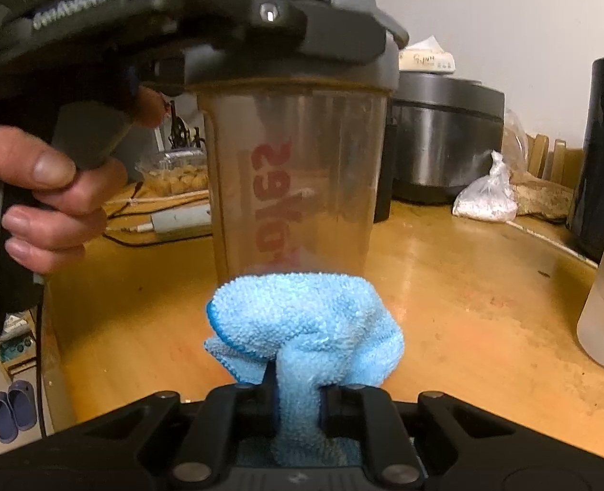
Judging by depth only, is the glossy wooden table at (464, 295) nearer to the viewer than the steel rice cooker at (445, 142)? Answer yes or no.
yes
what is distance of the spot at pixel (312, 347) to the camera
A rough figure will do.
about 0.11 meters
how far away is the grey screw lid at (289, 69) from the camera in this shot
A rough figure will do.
about 0.10 meters
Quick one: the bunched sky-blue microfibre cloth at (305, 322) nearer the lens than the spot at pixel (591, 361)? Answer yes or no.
yes
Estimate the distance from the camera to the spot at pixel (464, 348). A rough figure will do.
about 0.22 meters
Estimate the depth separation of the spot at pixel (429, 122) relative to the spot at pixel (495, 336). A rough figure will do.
about 0.24 meters
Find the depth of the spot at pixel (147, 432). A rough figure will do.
about 0.06 meters
